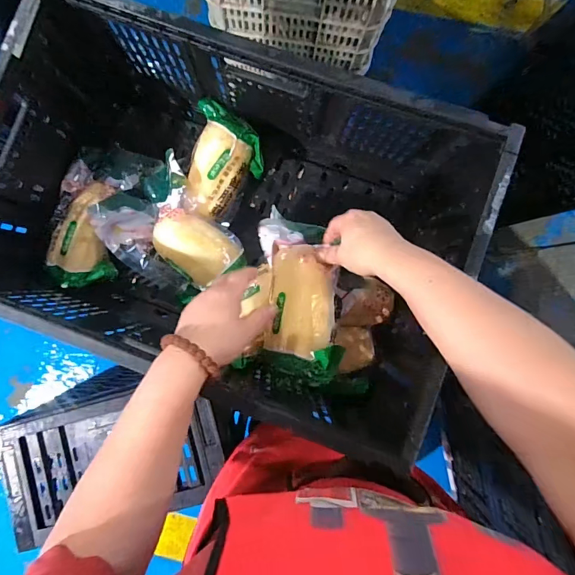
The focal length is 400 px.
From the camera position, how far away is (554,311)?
144.9 cm

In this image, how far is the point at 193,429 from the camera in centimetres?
72.1

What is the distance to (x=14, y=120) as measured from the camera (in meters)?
0.46

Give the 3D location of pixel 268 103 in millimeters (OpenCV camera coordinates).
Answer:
(-33, -301, 621)

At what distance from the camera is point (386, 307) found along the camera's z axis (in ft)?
1.93

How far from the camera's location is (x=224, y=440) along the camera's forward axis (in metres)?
0.72

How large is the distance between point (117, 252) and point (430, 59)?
1293 millimetres

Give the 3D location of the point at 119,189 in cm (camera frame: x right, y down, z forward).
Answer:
(-26.9, -15.8, 60.2)

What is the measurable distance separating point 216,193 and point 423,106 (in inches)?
12.07

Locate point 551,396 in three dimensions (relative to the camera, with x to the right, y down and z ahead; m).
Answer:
(0.188, 0.076, 0.315)

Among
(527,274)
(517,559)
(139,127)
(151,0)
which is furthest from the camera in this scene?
(527,274)

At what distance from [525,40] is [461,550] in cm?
142.1

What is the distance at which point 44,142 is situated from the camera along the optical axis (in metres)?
0.52

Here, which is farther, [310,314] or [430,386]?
[310,314]

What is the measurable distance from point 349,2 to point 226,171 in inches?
18.78

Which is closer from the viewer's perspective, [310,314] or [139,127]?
[310,314]

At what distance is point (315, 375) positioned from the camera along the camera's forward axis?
50.8 cm

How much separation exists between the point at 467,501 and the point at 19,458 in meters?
1.17

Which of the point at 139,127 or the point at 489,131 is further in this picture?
the point at 139,127

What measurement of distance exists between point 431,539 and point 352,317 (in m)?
0.34

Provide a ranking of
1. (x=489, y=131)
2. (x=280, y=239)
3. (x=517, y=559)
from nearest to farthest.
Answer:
1. (x=517, y=559)
2. (x=489, y=131)
3. (x=280, y=239)

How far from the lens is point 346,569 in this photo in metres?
0.25

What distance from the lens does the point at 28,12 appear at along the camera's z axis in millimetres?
421
